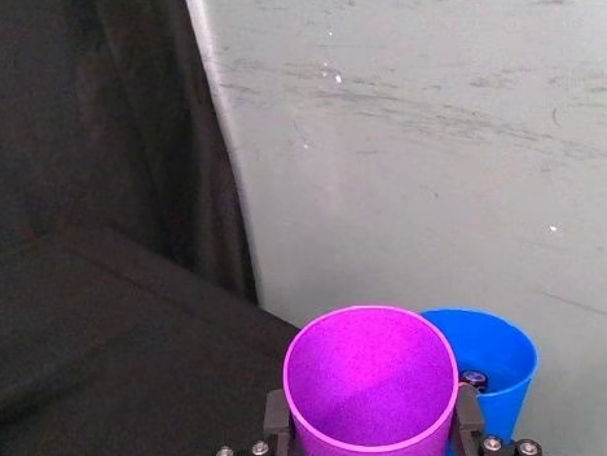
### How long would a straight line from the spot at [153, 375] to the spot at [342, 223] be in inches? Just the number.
16.5

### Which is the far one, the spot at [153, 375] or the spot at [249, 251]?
spot at [249, 251]

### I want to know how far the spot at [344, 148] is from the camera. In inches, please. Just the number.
29.4

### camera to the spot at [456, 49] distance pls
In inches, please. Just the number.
21.9

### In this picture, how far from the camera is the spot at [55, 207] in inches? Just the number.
30.7

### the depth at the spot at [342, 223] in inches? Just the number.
32.2

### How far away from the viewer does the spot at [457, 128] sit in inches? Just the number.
23.4

